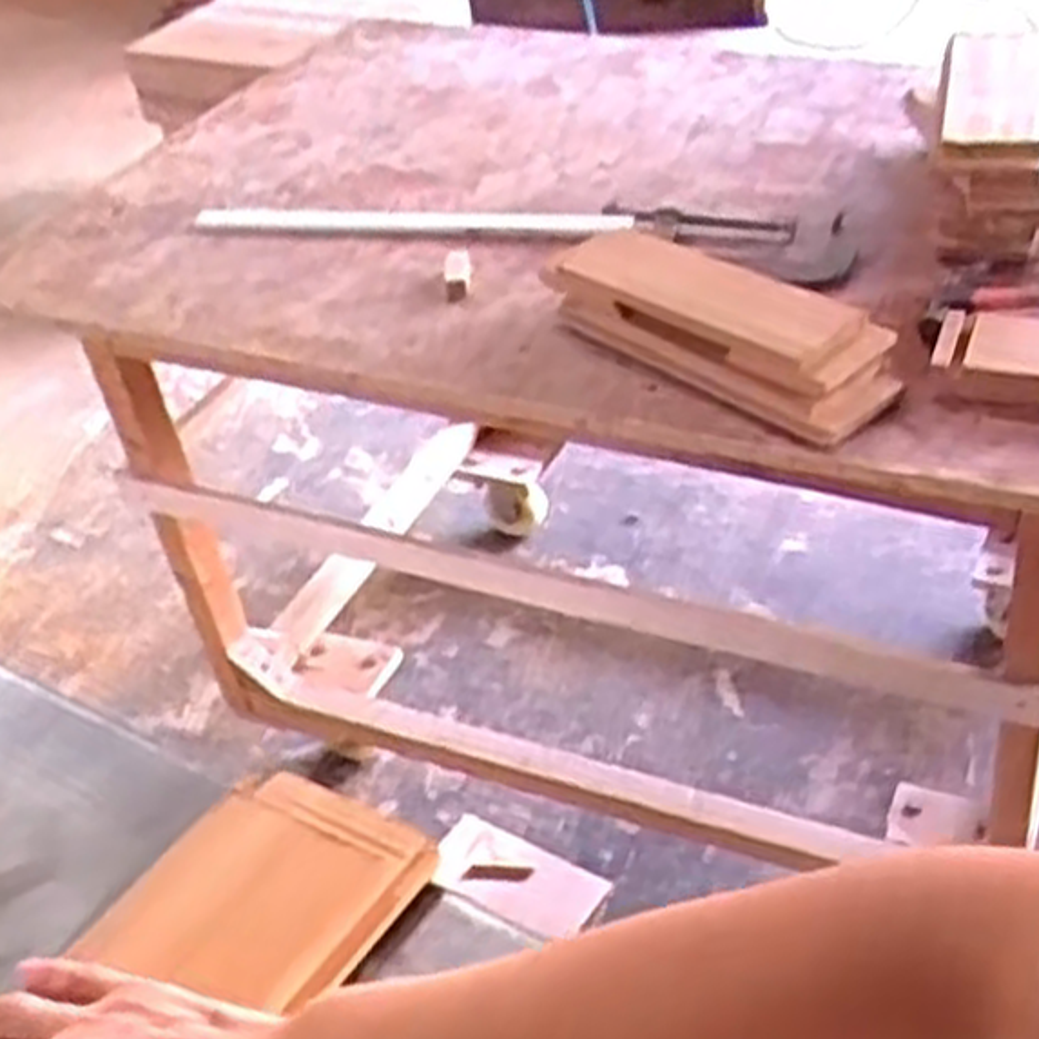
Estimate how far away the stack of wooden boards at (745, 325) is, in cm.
117.5
